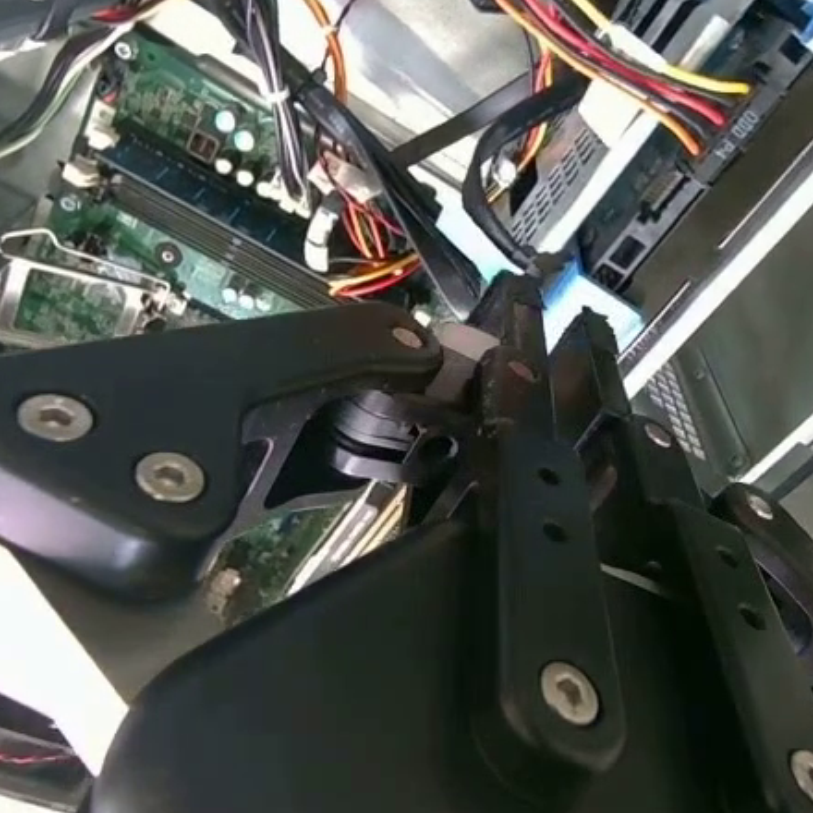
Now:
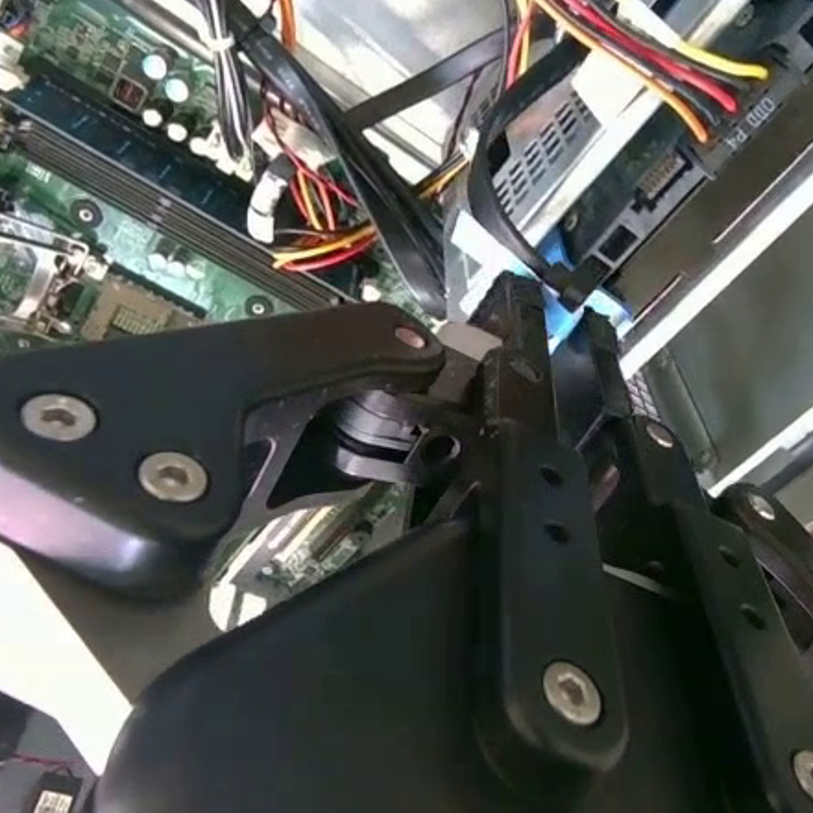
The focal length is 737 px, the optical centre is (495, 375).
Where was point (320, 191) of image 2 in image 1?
[370, 223]
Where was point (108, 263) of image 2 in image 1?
[186, 299]
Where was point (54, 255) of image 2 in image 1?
[141, 293]
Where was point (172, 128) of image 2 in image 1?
[241, 174]
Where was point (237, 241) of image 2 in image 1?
[297, 272]
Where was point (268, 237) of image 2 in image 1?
[323, 266]
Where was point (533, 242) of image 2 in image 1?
[545, 253]
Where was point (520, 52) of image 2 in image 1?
[543, 87]
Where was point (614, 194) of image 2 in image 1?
[628, 210]
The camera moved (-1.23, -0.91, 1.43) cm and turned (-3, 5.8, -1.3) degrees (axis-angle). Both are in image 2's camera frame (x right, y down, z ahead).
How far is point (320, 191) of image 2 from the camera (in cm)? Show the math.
Same point in image 1: (370, 223)
Lens distortion: small
With the camera's turn undone = (370, 223) rotated by (3, -5.8, 1.3) degrees = (294, 175)
Disparity in x = 294 - 320 = -26 px
Pixels from centre = 294 - 495 = -201 px
Depth = (focal length × move right - pixels from centre × move ahead) / disparity = (737 × (-1.23) - (-201) × 1.43) / (-26) = (-906.51 - (-287.43)) / (-26) = -619.08 / (-26) = 23.8 cm
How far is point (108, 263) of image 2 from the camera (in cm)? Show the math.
Same point in image 1: (186, 299)
Lens distortion: small
With the camera's turn undone = (186, 299) rotated by (3, -5.8, 1.3) degrees = (94, 247)
Disparity in y = 247 - 263 = -16 px
Pixels from centre = 247 - 375 = -128 px
Depth = (focal length × move down - pixels from centre × move ahead) / disparity = (737 × (-0.91) - (-128) × 1.43) / (-16) = (-670.67 - (-183.04)) / (-16) = -487.63 / (-16) = 30.5 cm
